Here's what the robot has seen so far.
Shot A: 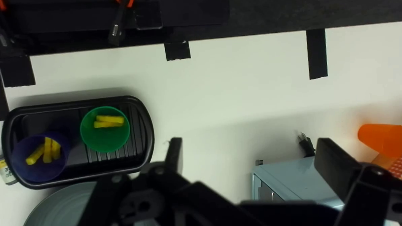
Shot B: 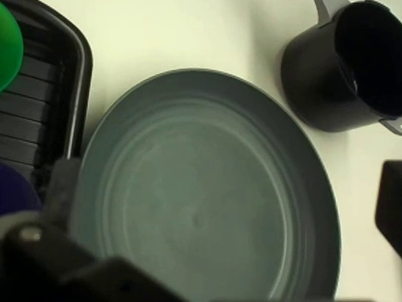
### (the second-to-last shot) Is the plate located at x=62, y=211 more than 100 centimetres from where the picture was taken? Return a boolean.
false

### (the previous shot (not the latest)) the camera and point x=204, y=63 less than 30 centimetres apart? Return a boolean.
false

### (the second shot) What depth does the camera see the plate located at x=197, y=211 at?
The camera sees the plate located at x=197, y=211 at a depth of 47.6 centimetres.

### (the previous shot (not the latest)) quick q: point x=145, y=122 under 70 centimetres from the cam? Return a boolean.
true

